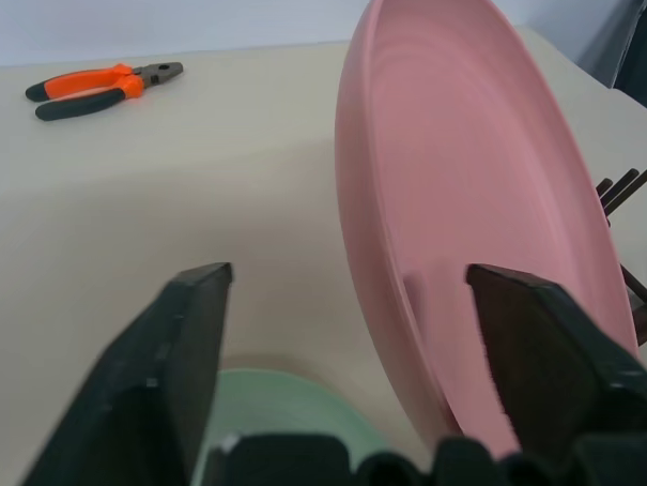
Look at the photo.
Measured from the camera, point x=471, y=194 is 18.6 cm away.
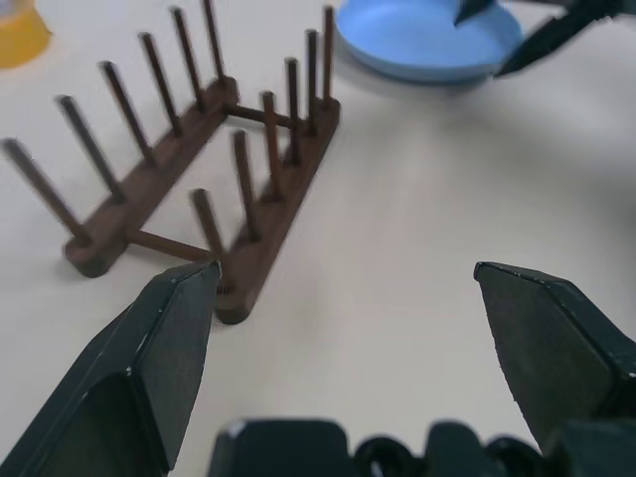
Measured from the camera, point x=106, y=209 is 24.3 cm away.
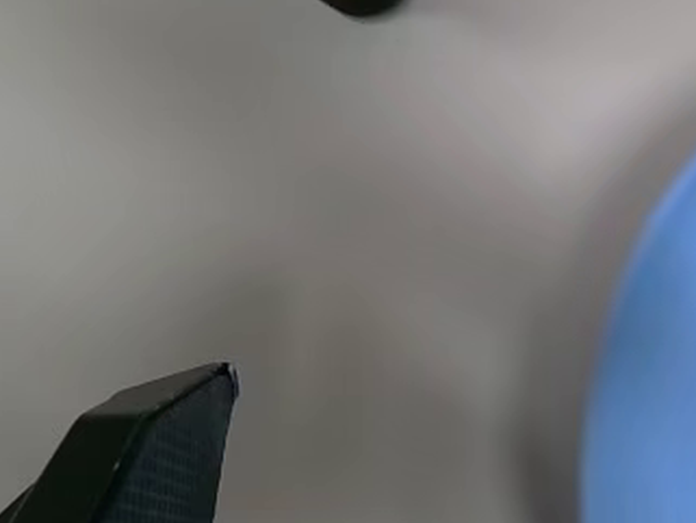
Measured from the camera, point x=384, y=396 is 15.9 cm away.
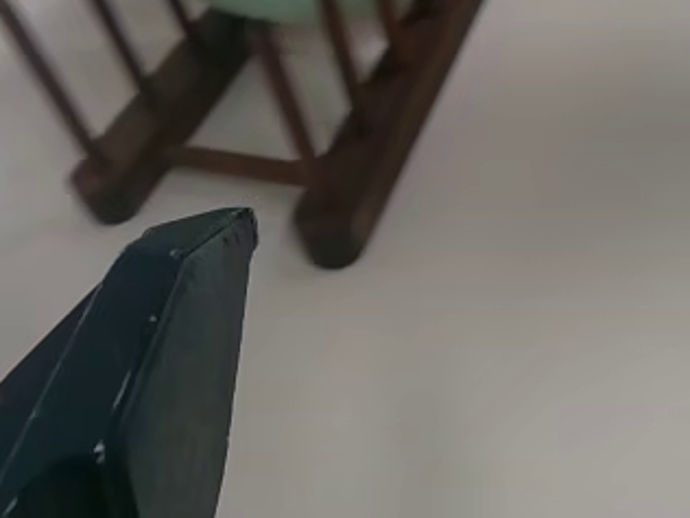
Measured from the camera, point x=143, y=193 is 32.7 cm away.
